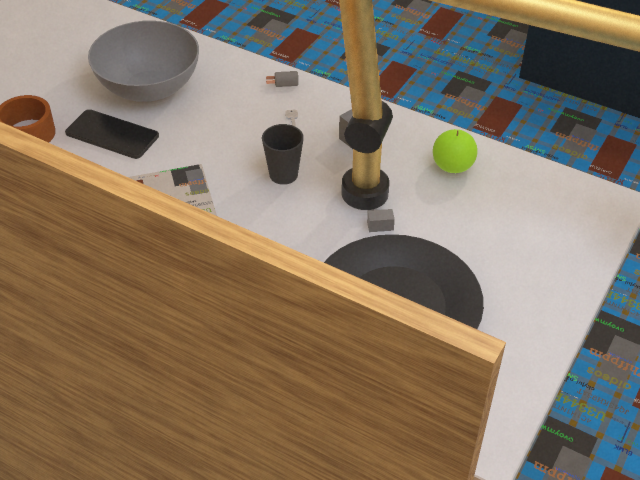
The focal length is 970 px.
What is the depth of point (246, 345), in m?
0.772
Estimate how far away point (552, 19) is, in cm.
126.6
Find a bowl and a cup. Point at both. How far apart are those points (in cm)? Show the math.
Bowl: at (144, 59), depth ≈ 179.5 cm
Cup: at (283, 152), depth ≈ 152.4 cm
Offset in the image plane ≈ 33.1 cm
Depth offset = 179.5 - 152.4 = 27.1 cm
Distance = sqrt(offset in the image plane^2 + depth offset^2) = sqrt(33.1^2 + 27.1^2) = 42.8 cm
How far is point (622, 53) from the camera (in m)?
2.695
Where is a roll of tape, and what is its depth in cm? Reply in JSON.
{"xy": [29, 111], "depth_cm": 168.3}
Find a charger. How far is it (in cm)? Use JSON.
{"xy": [284, 79], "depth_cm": 174.8}
